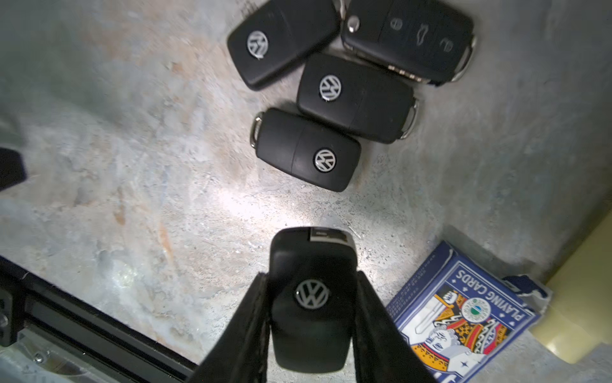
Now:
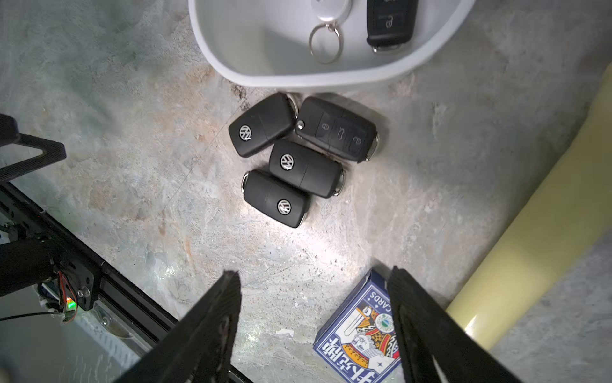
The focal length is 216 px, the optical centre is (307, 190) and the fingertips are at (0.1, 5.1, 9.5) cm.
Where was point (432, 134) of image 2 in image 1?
[544, 39]
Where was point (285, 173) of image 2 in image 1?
[327, 108]
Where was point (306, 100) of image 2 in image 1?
out of view
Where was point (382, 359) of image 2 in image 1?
[469, 357]
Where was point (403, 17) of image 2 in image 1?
out of view
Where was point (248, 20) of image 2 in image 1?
out of view
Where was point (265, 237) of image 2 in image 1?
[287, 212]
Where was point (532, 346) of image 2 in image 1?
out of view
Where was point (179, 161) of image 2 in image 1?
[141, 109]
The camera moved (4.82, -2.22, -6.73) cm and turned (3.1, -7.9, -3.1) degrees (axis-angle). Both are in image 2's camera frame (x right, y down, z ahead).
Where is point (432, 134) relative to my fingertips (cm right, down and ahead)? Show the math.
Same point in image 1: (544, 39)
Lens distortion: small
With the camera's turn undone = (544, 39) rotated by (-3.1, 7.9, 3.1) degrees = (619, 45)
Shift in x = 619 - 432 = 187 px
Pixels from centre = 619 - 307 = 312 px
Depth = (focal length * move right - pixels from centre * move ahead) / shift = (216 * 4.82 - 312 * (-6.73)) / 187 = (1041.12 - (-2099.76)) / 187 = 3140.88 / 187 = 16.8 cm
Right of the camera ≈ 9.7 cm
Down from the camera ≈ -4.0 cm
From the fingertips = (right, down, depth) - fingertips = (9.7, -4.0, 16.8) - (0.1, 5.1, 9.5) = (9.6, -9.1, 7.3) cm
Is that point where the fingertips would close? no
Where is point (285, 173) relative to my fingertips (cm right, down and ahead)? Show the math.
Same point in image 1: (327, 108)
Lens distortion: small
With the camera's turn undone = (327, 108) rotated by (-3.1, 7.9, 3.1) degrees = (361, 121)
Shift in x = 361 - 285 = 76 px
Pixels from centre = 361 - 307 = 54 px
Depth = (focal length * move right - pixels from centre * move ahead) / shift = (216 * 4.82 - 54 * (-6.73)) / 76 = (1041.12 - (-363.42)) / 76 = 1404.54 / 76 = 18.5 cm
Right of the camera ≈ -1.9 cm
Down from the camera ≈ -1.3 cm
From the fingertips = (right, down, depth) - fingertips = (-1.9, -1.3, 18.5) - (0.1, 5.1, 9.5) = (-2.0, -6.4, 9.0) cm
Is that point where the fingertips would close? no
